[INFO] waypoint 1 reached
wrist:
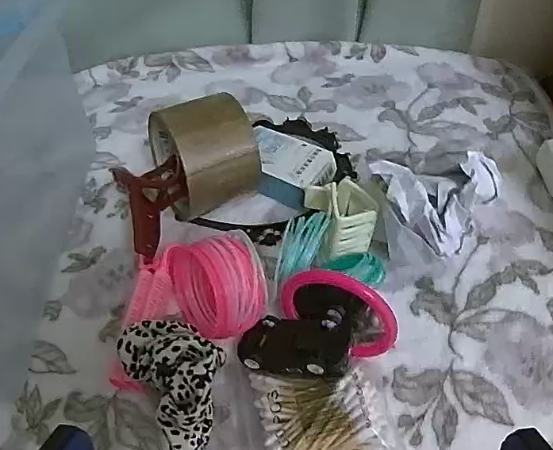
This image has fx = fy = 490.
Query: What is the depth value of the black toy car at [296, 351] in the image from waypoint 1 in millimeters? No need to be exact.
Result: 270 mm.
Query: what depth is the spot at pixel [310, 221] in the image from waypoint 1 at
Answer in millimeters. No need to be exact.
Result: 290 mm.
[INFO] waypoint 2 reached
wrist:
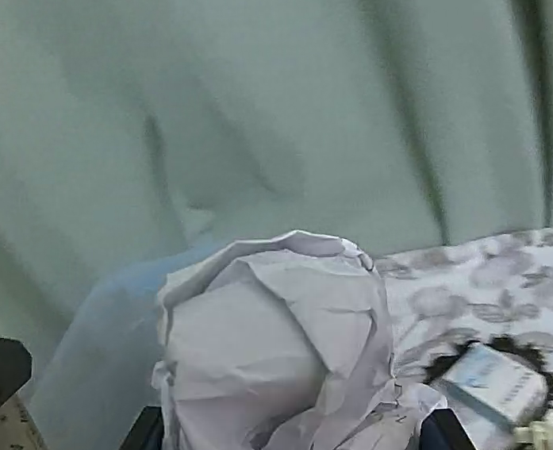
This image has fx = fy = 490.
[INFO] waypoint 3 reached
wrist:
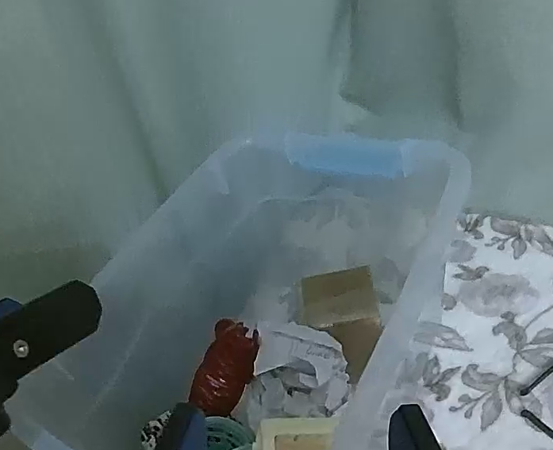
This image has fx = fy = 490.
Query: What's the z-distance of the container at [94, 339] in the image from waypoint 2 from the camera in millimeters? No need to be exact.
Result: 446 mm.
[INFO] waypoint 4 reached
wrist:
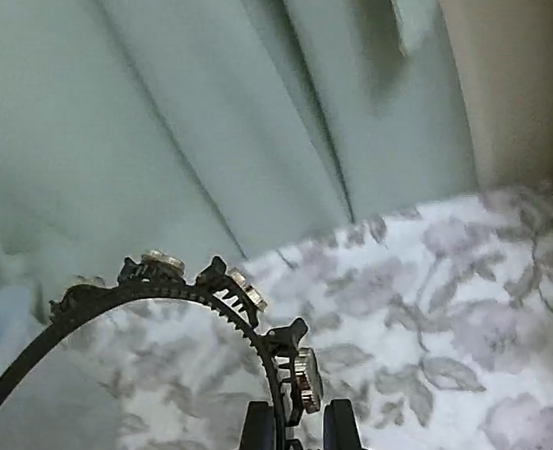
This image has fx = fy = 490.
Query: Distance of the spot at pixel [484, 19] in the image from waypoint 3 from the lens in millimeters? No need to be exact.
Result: 330 mm.
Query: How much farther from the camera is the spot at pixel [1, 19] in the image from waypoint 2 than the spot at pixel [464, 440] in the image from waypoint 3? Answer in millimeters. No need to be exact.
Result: 59 mm.
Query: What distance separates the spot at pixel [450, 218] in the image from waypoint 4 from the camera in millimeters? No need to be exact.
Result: 433 mm.
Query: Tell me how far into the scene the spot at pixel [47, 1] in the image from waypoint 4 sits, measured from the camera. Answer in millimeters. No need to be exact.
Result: 329 mm.
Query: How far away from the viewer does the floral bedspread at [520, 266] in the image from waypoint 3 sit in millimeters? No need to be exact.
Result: 429 mm.
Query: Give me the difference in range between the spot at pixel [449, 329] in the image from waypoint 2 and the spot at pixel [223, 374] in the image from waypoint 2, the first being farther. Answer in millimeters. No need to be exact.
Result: 334 mm.
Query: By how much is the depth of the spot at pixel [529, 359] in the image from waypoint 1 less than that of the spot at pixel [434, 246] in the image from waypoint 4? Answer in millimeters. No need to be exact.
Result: 142 mm.
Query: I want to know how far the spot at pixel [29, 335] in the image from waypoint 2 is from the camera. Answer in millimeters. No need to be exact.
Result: 456 mm.
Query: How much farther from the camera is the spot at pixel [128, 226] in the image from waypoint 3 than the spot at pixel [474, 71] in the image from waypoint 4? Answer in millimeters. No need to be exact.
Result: 57 mm.
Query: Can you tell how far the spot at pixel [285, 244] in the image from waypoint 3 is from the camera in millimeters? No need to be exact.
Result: 495 mm.
